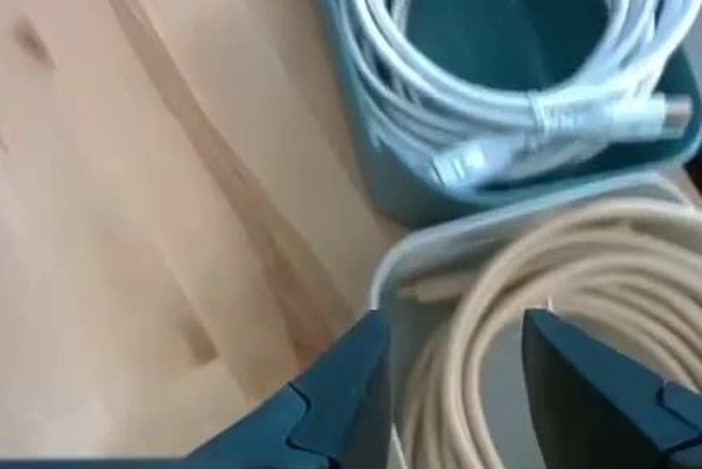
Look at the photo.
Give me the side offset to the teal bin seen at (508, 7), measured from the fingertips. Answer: right 3.8 centimeters
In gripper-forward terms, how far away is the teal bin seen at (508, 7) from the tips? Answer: 23.8 centimeters
